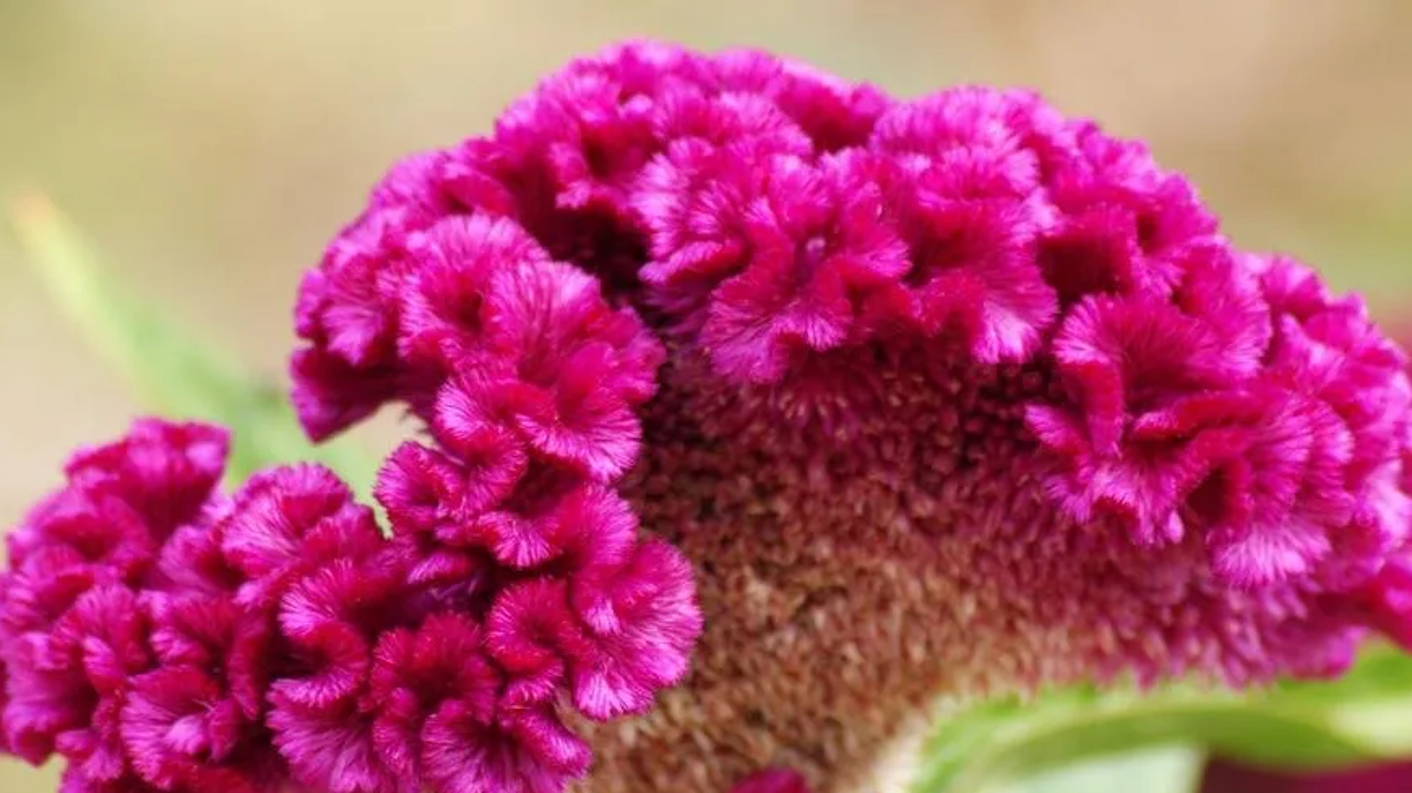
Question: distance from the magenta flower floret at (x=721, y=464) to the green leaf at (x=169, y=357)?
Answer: 0.076 m

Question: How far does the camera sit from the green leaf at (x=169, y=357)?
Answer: 0.247 m

